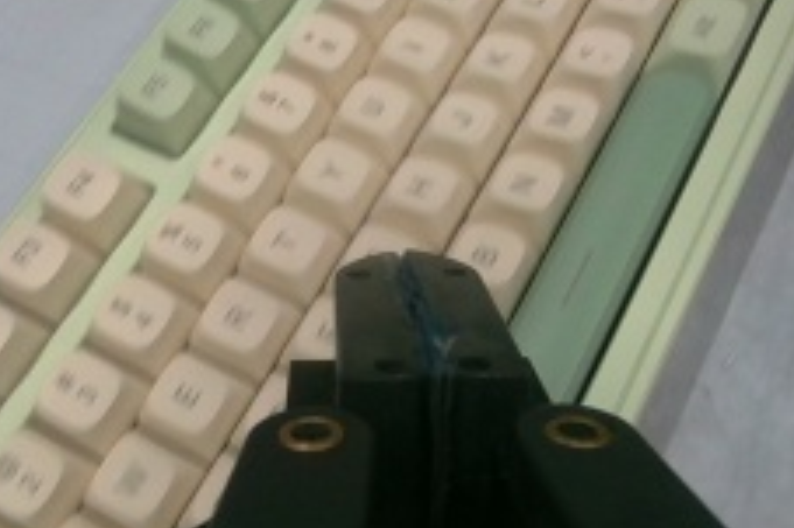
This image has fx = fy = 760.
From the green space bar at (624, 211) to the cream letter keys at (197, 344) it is 9 cm.
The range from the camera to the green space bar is 15 cm.
